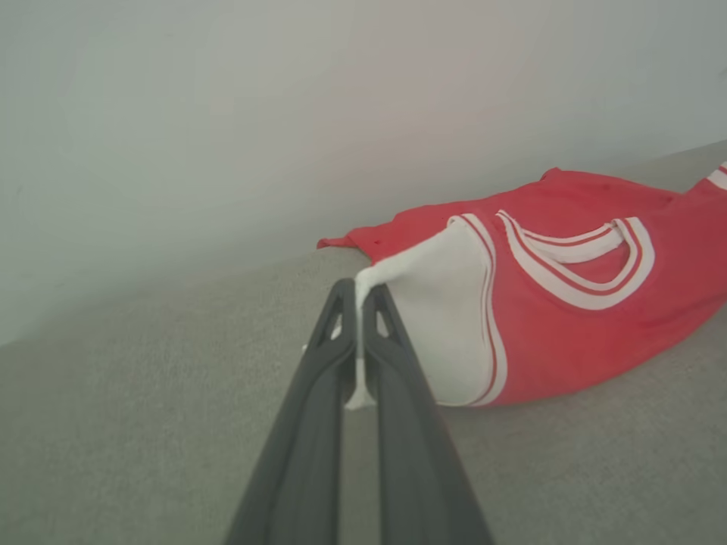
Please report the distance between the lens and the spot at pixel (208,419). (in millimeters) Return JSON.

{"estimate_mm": 240}

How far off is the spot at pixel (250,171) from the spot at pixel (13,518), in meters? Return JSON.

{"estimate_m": 0.381}

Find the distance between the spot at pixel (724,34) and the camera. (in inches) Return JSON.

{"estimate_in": 18.5}

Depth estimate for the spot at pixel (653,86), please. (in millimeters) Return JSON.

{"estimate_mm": 506}

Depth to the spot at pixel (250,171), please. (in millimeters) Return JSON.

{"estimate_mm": 469}

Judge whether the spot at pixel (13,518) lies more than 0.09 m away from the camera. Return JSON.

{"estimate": true}

